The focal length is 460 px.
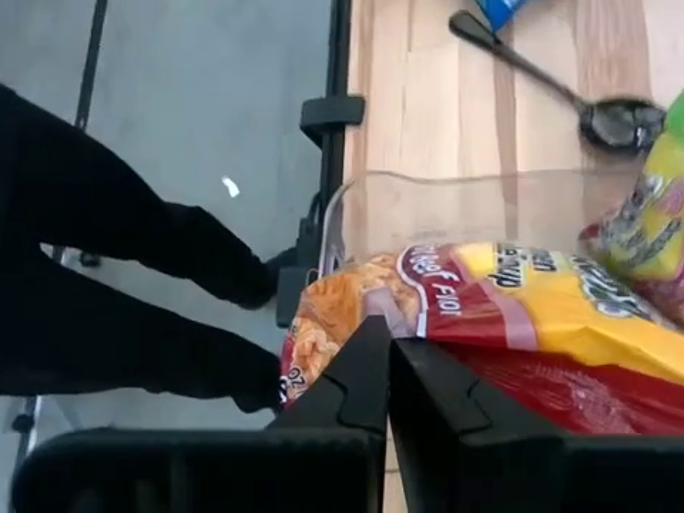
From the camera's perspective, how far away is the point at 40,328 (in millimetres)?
572

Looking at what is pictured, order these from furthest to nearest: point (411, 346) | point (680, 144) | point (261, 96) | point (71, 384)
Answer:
point (261, 96), point (71, 384), point (680, 144), point (411, 346)

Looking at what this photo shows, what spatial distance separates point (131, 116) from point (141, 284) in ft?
2.14

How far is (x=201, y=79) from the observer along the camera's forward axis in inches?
63.23

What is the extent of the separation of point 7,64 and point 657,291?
263.6cm

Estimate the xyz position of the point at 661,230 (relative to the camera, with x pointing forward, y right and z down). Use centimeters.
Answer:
(22.0, 15.4, -1.3)

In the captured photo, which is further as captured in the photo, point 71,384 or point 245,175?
point 245,175

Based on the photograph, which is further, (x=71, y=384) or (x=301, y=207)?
(x=301, y=207)

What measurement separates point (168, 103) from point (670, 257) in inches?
66.99

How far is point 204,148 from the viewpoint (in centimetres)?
152.4

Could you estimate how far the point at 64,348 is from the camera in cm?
60.8

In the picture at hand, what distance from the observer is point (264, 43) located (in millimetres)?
1520

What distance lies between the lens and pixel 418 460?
0.253ft

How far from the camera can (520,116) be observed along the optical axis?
0.35m

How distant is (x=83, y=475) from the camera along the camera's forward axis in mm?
35

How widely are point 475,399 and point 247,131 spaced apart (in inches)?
59.03

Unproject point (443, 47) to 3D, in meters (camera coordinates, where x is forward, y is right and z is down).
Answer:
(0.390, 0.086, -0.176)

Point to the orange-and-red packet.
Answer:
(515, 308)
